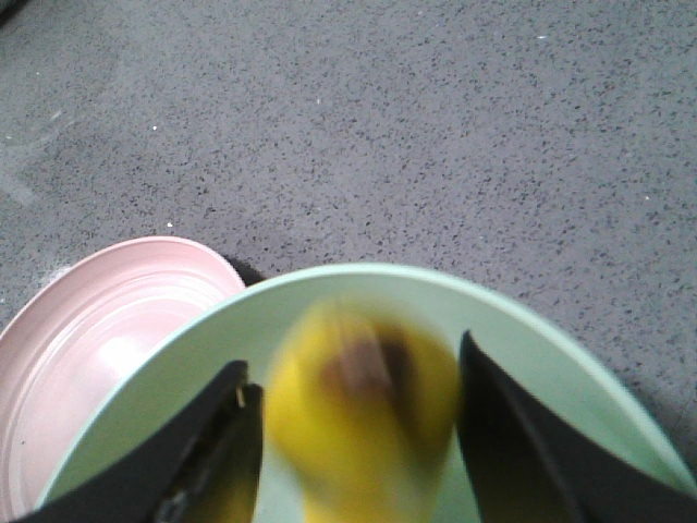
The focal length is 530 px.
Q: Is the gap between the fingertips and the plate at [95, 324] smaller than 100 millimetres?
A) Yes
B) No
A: B) No
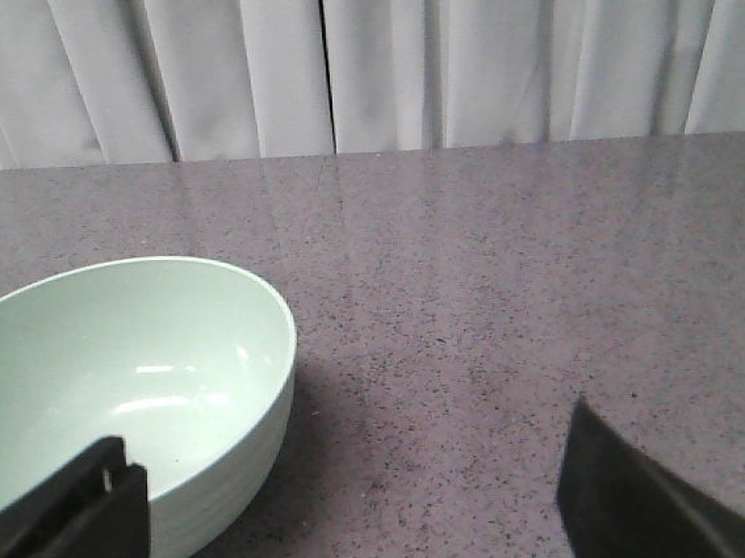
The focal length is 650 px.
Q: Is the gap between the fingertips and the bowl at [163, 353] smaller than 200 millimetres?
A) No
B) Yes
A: A) No
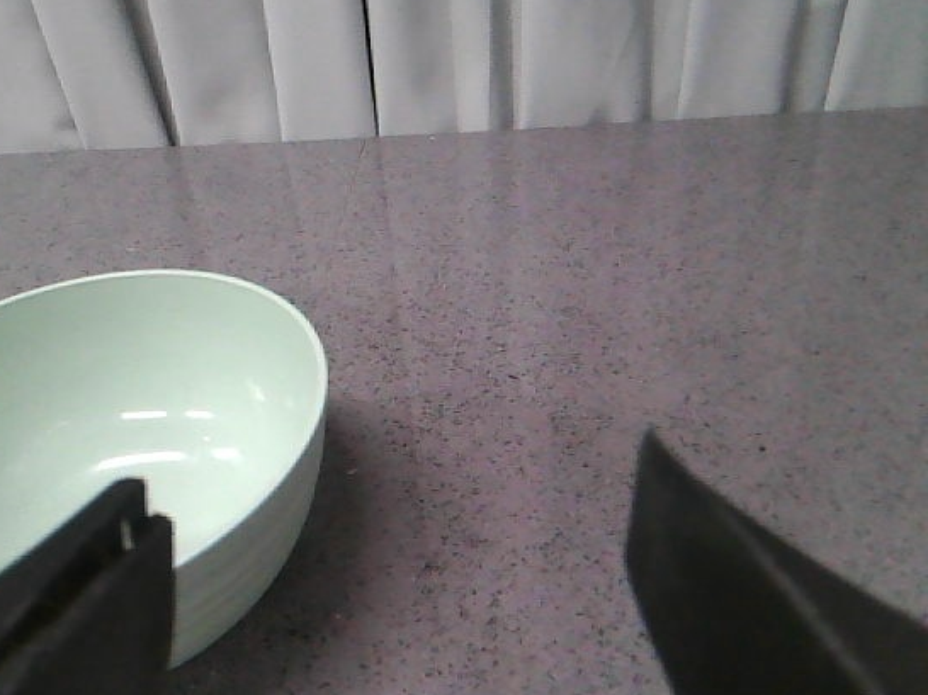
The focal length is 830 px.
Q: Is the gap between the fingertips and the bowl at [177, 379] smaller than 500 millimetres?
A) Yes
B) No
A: A) Yes
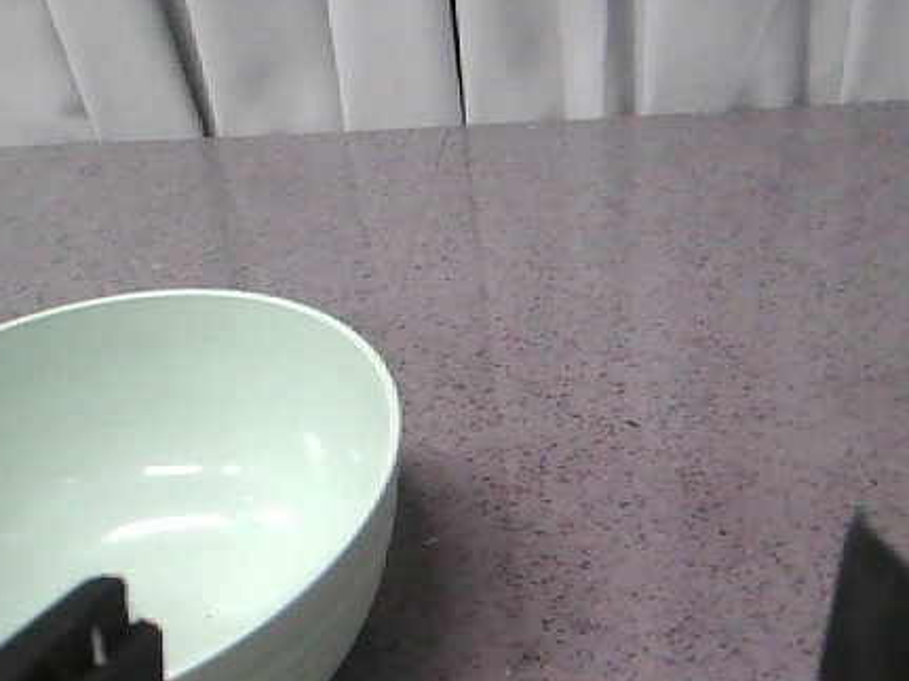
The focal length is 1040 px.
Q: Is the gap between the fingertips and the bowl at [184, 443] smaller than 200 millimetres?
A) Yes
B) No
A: B) No
